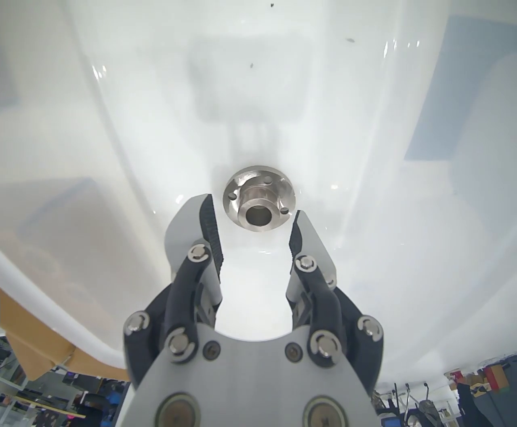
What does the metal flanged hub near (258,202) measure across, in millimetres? 53 millimetres
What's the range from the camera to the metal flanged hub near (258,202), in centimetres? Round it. 13 centimetres
